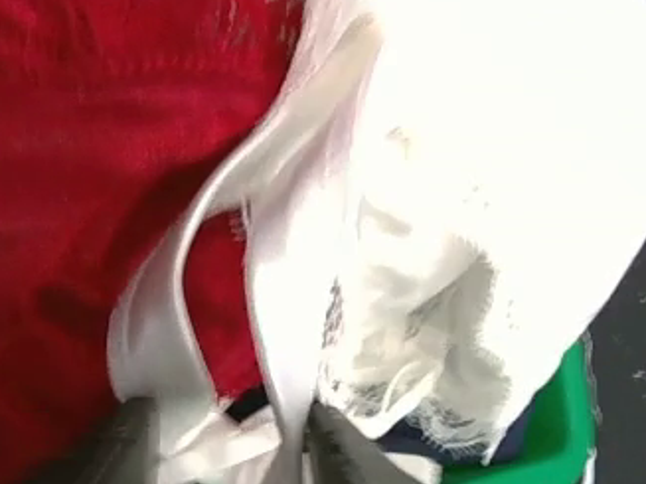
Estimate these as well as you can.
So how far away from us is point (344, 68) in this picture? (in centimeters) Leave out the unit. 13
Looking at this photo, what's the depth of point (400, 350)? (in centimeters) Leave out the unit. 19
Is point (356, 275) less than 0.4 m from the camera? yes
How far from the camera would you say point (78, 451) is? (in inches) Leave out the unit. 4
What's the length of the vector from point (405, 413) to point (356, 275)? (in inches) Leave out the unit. 2
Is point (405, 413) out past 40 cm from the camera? no
